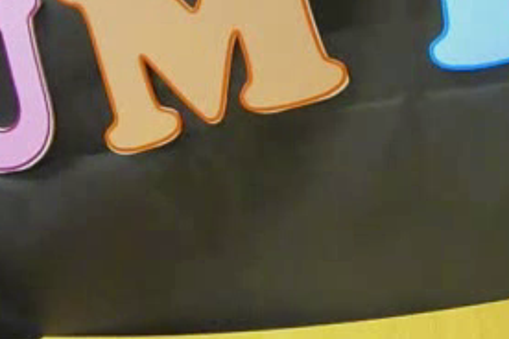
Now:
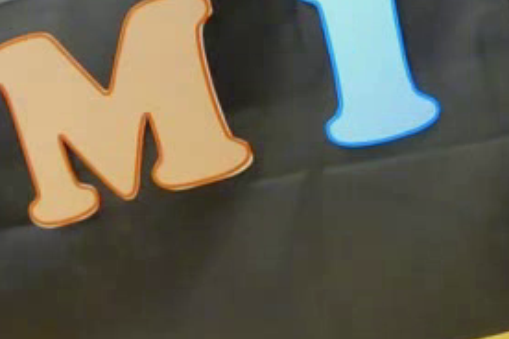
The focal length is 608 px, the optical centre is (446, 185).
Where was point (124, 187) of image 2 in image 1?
[209, 110]
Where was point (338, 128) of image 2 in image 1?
[442, 49]
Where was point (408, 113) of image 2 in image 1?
out of view
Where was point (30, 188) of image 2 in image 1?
[108, 112]
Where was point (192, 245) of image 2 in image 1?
[279, 175]
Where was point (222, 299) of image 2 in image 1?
[310, 231]
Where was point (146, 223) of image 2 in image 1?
[230, 151]
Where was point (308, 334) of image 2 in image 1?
[401, 274]
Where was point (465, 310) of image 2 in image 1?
out of view
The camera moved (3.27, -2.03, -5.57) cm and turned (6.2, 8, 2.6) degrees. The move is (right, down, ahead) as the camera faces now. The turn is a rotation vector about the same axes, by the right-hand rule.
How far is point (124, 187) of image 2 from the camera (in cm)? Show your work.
In image 1: (209, 110)
Lens distortion: too large to triangulate
Estimated depth ≈ 79.4 cm
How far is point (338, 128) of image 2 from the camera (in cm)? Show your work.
In image 1: (442, 49)
Lens distortion: too large to triangulate
Estimated depth ≈ 84.8 cm
